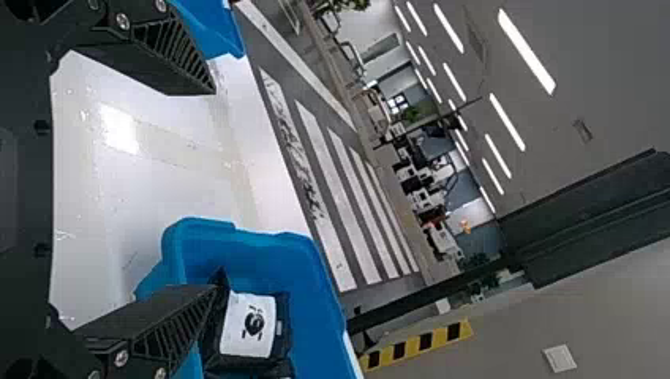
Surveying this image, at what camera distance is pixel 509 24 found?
4184 mm

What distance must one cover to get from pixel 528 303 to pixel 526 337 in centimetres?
19.1

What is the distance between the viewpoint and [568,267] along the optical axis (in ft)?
4.839

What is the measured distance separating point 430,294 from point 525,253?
43.9 centimetres

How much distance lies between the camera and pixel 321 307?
1.357 feet

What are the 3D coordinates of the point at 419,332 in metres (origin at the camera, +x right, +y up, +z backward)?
(0.537, -0.983, -2.323)

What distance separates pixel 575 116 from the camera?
3.878 meters

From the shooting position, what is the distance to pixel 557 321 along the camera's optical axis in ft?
6.460

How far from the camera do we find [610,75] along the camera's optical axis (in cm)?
296.7

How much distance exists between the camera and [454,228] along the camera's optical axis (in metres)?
8.280

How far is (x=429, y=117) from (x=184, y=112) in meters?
7.253

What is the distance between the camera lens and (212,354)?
26.9 centimetres

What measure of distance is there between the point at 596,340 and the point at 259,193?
2212 mm

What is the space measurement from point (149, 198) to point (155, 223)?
0.091 ft

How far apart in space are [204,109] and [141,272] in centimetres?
29.3

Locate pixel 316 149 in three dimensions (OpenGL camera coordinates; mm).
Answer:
(-262, 431, -3825)

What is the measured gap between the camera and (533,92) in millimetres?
4613

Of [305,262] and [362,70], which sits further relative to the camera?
[362,70]

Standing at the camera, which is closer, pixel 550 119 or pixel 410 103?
pixel 550 119

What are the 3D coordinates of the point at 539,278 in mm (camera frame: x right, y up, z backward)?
(876, -400, -1498)

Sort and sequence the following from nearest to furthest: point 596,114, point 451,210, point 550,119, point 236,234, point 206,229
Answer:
point 206,229 < point 236,234 < point 596,114 < point 550,119 < point 451,210

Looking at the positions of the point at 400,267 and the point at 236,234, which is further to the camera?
the point at 400,267

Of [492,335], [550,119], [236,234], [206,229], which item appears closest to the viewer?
[206,229]
